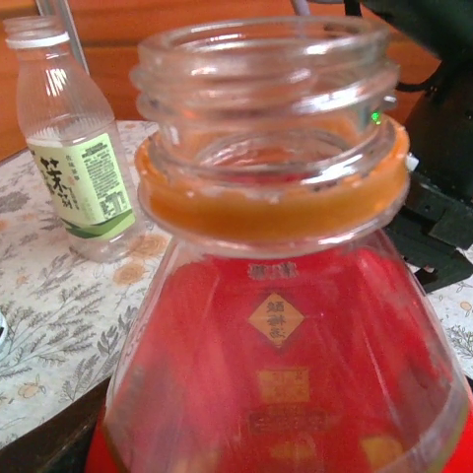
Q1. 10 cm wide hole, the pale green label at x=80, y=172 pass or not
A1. yep

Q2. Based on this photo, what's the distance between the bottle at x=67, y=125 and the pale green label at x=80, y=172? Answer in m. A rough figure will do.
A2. They're about 0.04 m apart.

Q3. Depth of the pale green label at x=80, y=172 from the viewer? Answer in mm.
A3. Somewhere near 302 mm.

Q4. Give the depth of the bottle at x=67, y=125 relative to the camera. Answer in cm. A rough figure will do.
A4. 29 cm from the camera.

